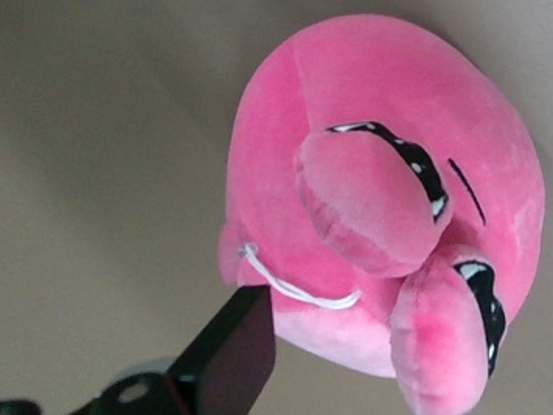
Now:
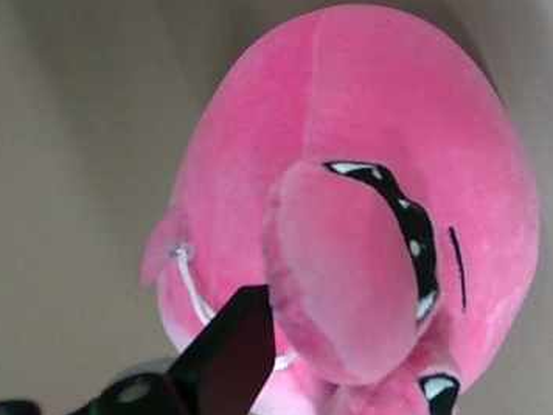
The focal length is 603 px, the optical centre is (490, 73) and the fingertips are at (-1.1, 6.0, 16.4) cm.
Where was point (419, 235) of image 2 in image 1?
[418, 159]
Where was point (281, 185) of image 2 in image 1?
[300, 154]
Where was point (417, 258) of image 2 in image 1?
[420, 174]
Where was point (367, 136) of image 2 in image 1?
[358, 108]
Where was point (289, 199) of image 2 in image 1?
[309, 160]
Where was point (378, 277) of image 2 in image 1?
[390, 185]
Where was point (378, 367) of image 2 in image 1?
[414, 252]
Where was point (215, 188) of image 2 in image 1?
[256, 193]
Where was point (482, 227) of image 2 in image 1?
[476, 153]
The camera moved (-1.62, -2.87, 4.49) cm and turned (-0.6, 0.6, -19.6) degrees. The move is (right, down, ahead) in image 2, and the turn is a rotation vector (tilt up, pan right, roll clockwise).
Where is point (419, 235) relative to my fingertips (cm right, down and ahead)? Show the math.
Same point in image 1: (418, 159)
Lens distortion: small
Corrected for the turn = (418, 159) rotated by (0.6, -0.6, 19.6) degrees = (388, 123)
Disparity in y = 123 - 235 = -112 px
Pixels from centre = 123 - 73 = 50 px
Depth = (focal length × move down - pixels from centre × move ahead) / disparity = (603 × (-2.87) - 50 × 4.49) / (-112) = (-1730.61 - 224.5) / (-112) = -1955.11 / (-112) = 17.5 cm
Right of the camera = (x - centre x) × depth / focal length = (419 - 490) × 17.5 / 603 = -2.1 cm
Down from the camera = (y - centre y) × depth / focal length = (235 - 73) × 17.5 / 603 = 4.7 cm
Offset = (right, down, depth) - fingertips = (-2.1, 4.7, 17.5) - (-1.1, 6.0, 16.4) = (-1.0, -1.3, 1.1) cm
If I closed now, would that point be between the fingertips? maybe
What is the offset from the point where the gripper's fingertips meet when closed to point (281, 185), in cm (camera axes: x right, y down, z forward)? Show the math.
Same point in image 1: (300, 154)
Lens distortion: small
Corrected for the turn = (300, 154) rotated by (0.6, -0.6, 19.6) degrees = (278, 78)
Disparity in y = 78 - 185 = -107 px
Pixels from centre = 78 - 73 = 5 px
Depth = (focal length × move down - pixels from centre × move ahead) / disparity = (603 × (-2.87) - 5 × 4.49) / (-107) = (-1730.61 - 22.45) / (-107) = -1753.06 / (-107) = 16.4 cm
Right of the camera = (x - centre x) × depth / focal length = (281 - 490) × 16.4 / 603 = -5.7 cm
Down from the camera = (y - centre y) × depth / focal length = (185 - 73) × 16.4 / 603 = 3.0 cm
Offset = (right, down, depth) - fingertips = (-5.7, 3.0, 16.4) - (-1.1, 6.0, 16.4) = (-4.6, -3.0, 0.0) cm
If I closed now, would that point be between the fingertips? no
